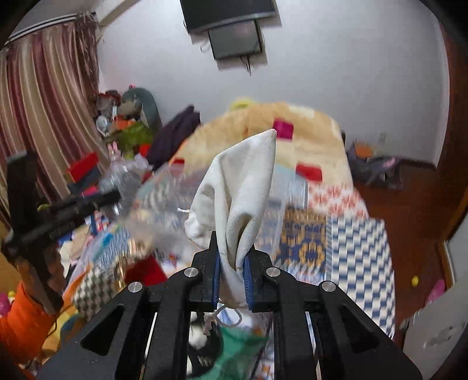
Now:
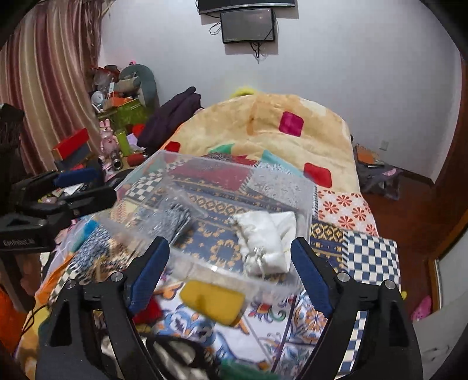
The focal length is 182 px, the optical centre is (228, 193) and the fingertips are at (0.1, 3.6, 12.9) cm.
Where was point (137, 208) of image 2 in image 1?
[150, 215]
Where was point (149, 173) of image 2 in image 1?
[158, 185]
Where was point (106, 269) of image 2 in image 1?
[127, 264]
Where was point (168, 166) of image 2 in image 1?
[174, 179]
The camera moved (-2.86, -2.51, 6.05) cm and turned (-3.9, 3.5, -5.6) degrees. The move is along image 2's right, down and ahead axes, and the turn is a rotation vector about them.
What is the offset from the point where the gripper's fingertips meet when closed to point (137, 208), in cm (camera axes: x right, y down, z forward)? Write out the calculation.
Same point in image 1: (150, 215)
Lens distortion: too large to triangulate
Estimated depth ~ 27.2 cm
Right of the camera ~ -15.2 cm
Down from the camera ~ 2.4 cm
Offset = (right, down, depth) - fingertips = (-15.2, 2.4, 27.2) - (0.1, 3.6, 12.9) = (-15.3, -1.2, 14.3) cm
Between the fingers? no
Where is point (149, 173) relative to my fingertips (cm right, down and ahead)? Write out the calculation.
Same point in image 1: (158, 185)
Lens distortion: small
Corrected for the turn = (158, 185) rotated by (3.9, -3.5, 5.6) degrees = (146, 165)
Parallax in y = 165 - 173 = -8 px, too small to triangulate
Estimated depth ~ 28.1 cm
Right of the camera ~ -13.3 cm
Down from the camera ~ -3.4 cm
Offset = (right, down, depth) - fingertips = (-13.3, -3.4, 28.1) - (0.1, 3.6, 12.9) = (-13.4, -7.0, 15.2) cm
Between the fingers? no
